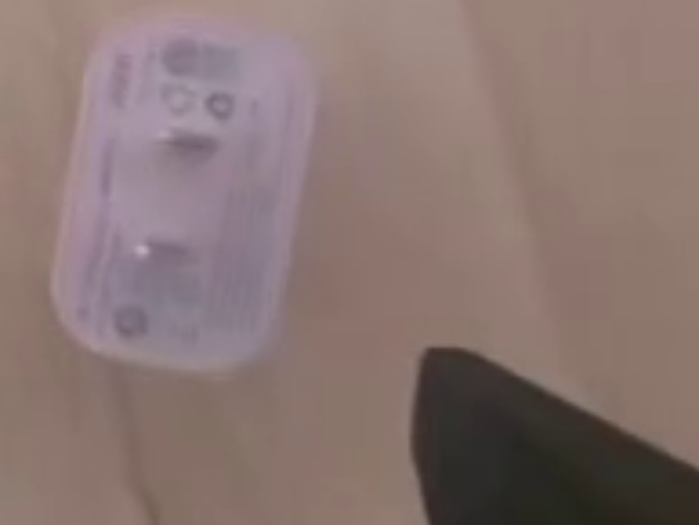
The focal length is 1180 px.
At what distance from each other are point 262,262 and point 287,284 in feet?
0.16

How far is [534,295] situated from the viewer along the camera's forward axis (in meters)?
0.19

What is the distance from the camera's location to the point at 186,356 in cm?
14.1

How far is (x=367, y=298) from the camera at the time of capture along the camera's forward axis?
18.7cm

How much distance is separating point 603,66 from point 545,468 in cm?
11.1

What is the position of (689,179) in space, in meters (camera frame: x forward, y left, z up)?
(0.191, -0.049, 0.013)

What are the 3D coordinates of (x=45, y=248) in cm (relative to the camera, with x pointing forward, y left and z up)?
(18.2, 4.8, 0.2)

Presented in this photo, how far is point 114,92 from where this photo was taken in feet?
0.46

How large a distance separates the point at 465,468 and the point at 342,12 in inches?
3.98

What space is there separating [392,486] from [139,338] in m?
0.06

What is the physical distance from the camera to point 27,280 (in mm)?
182

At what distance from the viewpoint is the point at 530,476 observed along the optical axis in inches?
3.62

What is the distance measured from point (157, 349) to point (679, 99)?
0.09 metres

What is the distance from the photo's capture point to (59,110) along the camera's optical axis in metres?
0.18

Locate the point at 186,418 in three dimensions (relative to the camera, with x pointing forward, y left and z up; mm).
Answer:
(185, 26, -24)

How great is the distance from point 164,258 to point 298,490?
2.54 inches

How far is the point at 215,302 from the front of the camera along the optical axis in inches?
5.46

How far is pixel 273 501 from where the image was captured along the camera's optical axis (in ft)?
0.61
